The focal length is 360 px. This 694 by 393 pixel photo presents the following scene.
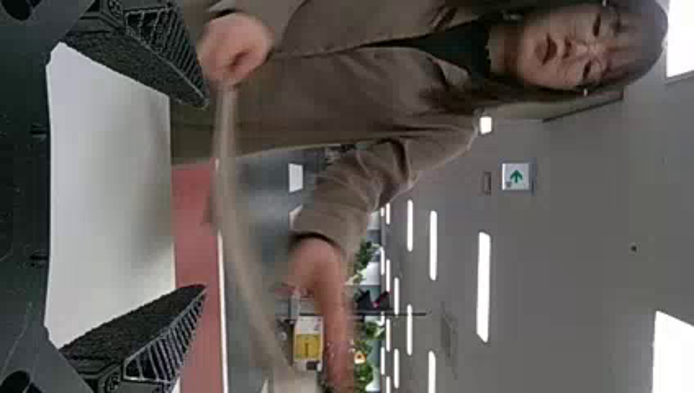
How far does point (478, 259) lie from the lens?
429.7 cm

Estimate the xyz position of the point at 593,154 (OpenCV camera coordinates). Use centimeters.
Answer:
(159.8, -26.2, 228.1)

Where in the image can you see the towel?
(236, 238)

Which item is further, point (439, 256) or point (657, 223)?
point (439, 256)

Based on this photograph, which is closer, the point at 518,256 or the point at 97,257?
the point at 97,257

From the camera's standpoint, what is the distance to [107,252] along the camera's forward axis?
0.405m

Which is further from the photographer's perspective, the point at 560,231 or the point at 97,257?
the point at 560,231

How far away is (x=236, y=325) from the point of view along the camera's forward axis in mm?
3457

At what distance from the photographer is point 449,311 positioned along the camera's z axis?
17.859 ft

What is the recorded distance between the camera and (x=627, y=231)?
2004 millimetres

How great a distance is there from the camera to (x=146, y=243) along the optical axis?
48.8cm

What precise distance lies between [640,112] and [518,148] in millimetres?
1391

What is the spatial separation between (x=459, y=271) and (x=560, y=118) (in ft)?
9.670

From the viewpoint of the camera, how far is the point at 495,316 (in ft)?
12.540

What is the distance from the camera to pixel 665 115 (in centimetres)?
176.7

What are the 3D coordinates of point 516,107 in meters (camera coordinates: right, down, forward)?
(1.127, -0.585, 2.349)

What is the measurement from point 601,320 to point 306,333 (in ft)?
12.589

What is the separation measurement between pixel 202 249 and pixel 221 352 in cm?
102.0
